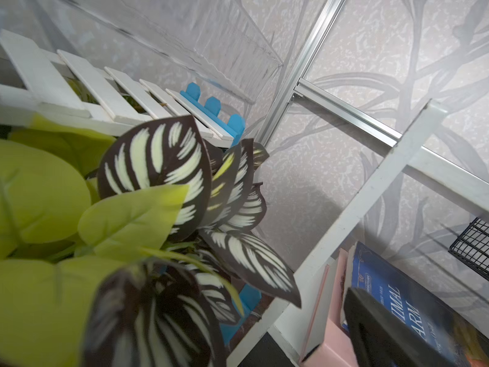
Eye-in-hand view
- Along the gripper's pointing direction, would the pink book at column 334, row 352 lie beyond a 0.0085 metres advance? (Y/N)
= Y
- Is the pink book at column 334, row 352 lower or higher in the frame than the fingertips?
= lower
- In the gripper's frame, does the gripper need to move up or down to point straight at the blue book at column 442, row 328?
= down
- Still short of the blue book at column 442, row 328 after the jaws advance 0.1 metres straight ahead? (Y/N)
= N
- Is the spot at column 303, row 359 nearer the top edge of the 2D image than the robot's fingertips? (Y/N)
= N
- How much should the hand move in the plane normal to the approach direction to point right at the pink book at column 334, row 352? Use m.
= right 0.065 and down 0.086
